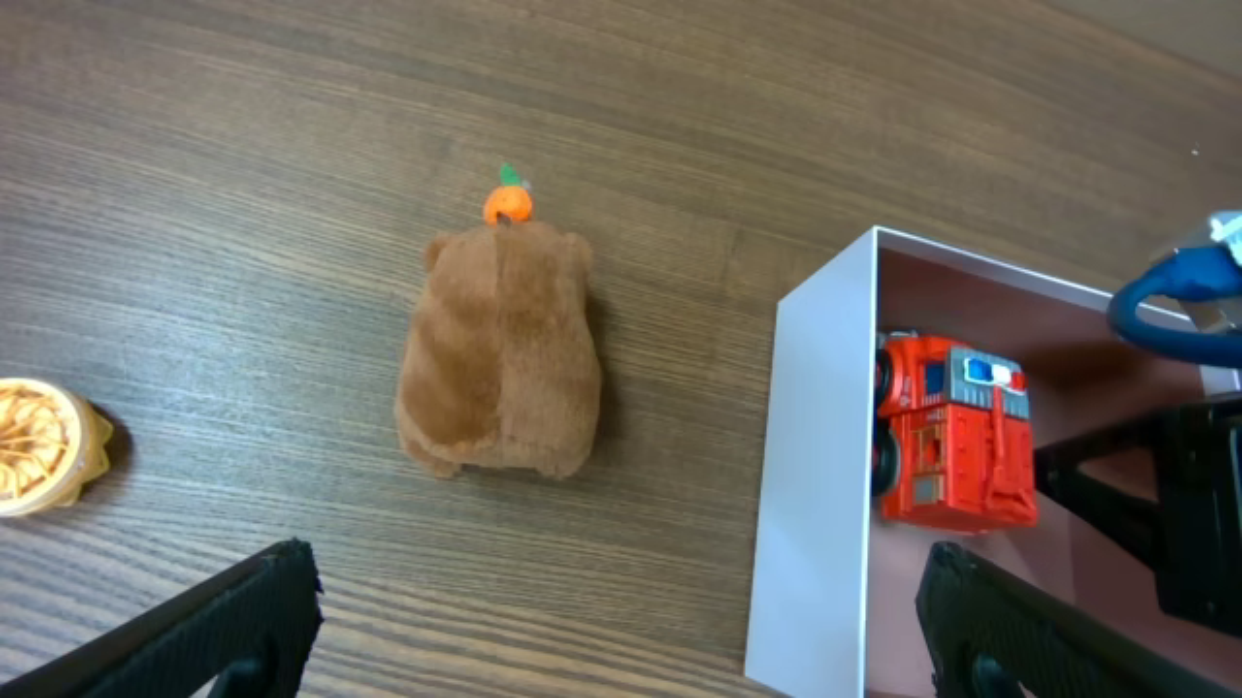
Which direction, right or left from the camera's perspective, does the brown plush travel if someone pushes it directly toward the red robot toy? right
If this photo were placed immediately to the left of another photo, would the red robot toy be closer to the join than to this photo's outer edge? yes
